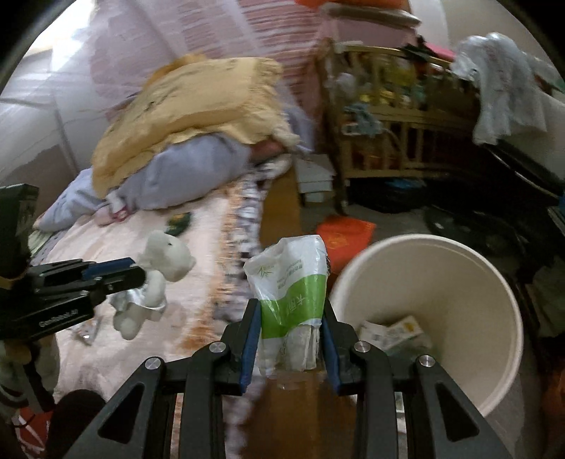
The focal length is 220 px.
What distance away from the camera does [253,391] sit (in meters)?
0.16

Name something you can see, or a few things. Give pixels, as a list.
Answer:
- cream waste bin (494, 357)

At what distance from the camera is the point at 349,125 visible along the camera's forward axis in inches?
29.54

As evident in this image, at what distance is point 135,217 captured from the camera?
51.5cm

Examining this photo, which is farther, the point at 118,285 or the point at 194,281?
the point at 194,281

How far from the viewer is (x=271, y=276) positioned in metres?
0.13

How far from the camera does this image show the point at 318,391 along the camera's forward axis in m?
0.17

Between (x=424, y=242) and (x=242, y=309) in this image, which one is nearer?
(x=242, y=309)

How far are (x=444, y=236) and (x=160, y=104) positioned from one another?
1174mm

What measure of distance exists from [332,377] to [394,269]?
0.27 m

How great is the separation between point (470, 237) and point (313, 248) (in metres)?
1.10

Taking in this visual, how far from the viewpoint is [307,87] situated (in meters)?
1.13

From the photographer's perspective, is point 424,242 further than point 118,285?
Yes

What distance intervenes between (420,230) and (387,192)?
0.25 metres

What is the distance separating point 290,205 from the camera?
0.39 metres

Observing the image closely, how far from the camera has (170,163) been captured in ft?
1.25

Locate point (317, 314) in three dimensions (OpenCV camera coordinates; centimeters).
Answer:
(1.5, 3.0, 9.8)

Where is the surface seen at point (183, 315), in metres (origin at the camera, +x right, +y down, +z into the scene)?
(-0.123, 0.080, 0.237)
